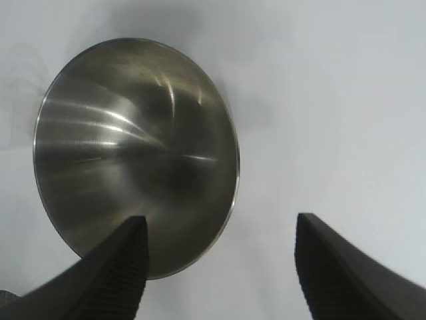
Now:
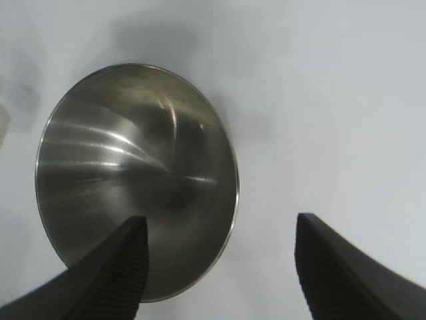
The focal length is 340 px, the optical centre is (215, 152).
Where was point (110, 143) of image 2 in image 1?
[108, 122]
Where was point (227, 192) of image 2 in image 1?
[227, 170]
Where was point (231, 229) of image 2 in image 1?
[231, 209]
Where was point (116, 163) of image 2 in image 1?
[115, 142]
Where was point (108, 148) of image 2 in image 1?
[106, 127]
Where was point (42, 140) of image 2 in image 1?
[38, 119]
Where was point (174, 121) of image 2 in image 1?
[172, 99]
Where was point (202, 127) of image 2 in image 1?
[200, 104]
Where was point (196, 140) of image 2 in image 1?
[195, 118]
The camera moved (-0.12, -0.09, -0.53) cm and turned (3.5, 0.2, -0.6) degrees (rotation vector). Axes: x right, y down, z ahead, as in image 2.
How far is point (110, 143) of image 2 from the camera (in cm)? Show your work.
In image 1: (108, 122)
Lens distortion: small
Without the rotation = (108, 122) rotated by (-3.5, -0.2, 0.6) degrees = (107, 142)
Disparity in x = 107 - 110 = -3 px, too small to triangulate
Estimated depth ≈ 36.8 cm
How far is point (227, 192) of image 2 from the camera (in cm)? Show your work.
In image 1: (227, 170)
Lens distortion: small
Without the rotation = (227, 170) rotated by (-3.5, -0.2, 0.6) degrees = (226, 191)
Disparity in x = 226 - 227 = -1 px, too small to triangulate
Estimated depth ≈ 33.6 cm
